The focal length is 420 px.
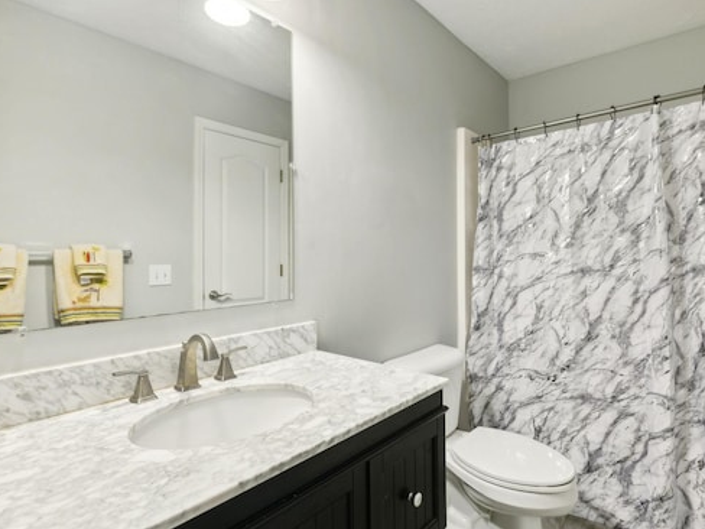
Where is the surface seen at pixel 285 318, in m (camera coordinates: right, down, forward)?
(-0.22, 0.18, 1.44)

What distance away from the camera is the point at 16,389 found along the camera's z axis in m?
0.95

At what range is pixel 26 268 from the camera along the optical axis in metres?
0.98

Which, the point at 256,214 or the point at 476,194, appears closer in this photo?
the point at 256,214

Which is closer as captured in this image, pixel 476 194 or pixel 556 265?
pixel 556 265

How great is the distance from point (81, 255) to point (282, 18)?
97 cm

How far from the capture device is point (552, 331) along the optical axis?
75.5 inches

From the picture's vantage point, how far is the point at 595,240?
179 cm

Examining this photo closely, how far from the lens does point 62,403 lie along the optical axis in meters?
1.00

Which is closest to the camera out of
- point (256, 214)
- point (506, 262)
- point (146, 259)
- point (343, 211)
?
point (146, 259)

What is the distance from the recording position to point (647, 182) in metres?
1.63

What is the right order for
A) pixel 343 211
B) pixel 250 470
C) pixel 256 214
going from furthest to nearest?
pixel 343 211 > pixel 256 214 > pixel 250 470

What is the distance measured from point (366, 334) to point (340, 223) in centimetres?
47

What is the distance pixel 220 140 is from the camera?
1287mm

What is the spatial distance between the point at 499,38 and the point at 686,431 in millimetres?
2104

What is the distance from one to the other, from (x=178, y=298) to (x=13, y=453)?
473 mm

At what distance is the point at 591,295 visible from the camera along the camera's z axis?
1.80 m

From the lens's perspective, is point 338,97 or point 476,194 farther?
point 476,194

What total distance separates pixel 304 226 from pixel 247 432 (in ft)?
2.29

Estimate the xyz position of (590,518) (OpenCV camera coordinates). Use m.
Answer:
(1.09, 1.16, 1.81)

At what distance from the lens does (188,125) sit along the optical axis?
122cm

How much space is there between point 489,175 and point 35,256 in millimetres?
1903

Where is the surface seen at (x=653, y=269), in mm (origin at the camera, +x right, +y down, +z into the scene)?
(1250, 21, 1606)
